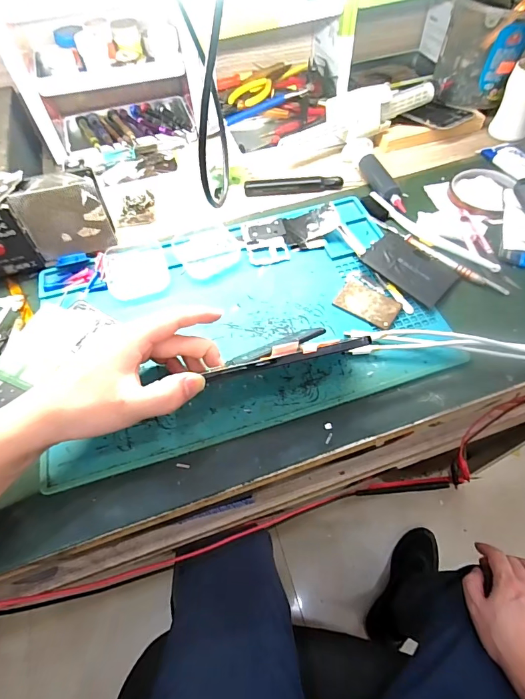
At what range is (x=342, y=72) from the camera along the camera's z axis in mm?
563

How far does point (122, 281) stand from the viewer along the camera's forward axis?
408mm

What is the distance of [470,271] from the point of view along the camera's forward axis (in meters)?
0.40

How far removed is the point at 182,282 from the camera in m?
0.41

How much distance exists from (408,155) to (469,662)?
2.026 ft

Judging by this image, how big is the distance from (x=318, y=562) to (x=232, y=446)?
790mm

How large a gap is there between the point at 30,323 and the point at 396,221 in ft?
1.35

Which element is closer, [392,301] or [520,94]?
[392,301]

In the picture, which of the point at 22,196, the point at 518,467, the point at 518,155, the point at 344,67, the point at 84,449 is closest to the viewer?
the point at 84,449

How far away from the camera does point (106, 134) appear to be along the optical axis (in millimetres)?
543

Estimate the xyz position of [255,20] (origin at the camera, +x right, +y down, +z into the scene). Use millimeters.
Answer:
(-9, -428, 503)

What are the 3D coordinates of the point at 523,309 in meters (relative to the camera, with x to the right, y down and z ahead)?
(0.261, -0.040, 0.387)

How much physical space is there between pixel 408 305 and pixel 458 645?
392 millimetres

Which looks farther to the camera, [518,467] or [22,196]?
[518,467]

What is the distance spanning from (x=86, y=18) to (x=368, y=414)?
57.8cm

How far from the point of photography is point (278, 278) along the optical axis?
0.41m

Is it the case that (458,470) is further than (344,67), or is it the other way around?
(344,67)

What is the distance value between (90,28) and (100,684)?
1.19 m

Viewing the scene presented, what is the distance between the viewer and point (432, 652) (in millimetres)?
454

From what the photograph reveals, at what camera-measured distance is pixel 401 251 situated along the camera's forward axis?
1.350 ft

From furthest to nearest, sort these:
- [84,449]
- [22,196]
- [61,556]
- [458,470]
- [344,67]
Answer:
1. [344,67]
2. [458,470]
3. [22,196]
4. [84,449]
5. [61,556]

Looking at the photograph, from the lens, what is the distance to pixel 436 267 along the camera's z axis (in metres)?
0.41

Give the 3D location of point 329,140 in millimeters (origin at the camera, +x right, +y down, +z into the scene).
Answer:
(91, -285, 527)
